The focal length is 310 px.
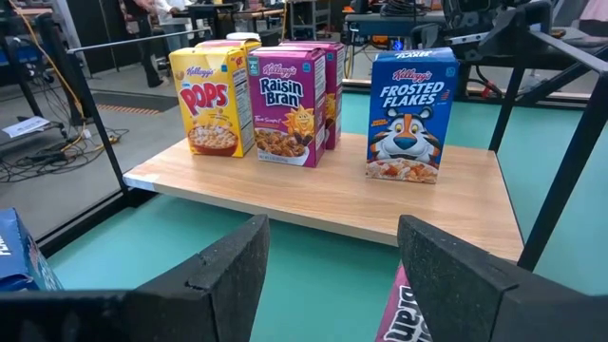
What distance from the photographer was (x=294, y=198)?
0.30 meters

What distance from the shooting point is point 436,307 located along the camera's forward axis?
80mm

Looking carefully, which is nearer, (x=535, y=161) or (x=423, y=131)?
(x=423, y=131)

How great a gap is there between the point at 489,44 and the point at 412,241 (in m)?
0.41

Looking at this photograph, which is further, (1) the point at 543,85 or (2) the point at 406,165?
(1) the point at 543,85

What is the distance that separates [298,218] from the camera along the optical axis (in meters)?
0.28

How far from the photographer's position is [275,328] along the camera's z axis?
0.763 feet

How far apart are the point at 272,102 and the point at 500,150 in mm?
361

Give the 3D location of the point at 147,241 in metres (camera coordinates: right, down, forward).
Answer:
(-0.166, 0.071, 0.319)

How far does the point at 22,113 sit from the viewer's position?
2.83 m

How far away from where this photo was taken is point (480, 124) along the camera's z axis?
548 millimetres

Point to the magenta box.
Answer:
(404, 304)

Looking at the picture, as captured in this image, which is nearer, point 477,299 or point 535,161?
point 477,299

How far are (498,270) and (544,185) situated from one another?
40.5 centimetres

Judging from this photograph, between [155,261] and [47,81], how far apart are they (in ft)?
11.57

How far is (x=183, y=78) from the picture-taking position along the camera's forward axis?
1.128 ft

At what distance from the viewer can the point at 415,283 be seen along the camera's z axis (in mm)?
93

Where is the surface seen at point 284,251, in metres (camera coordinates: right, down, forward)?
(-0.022, 0.075, 0.300)
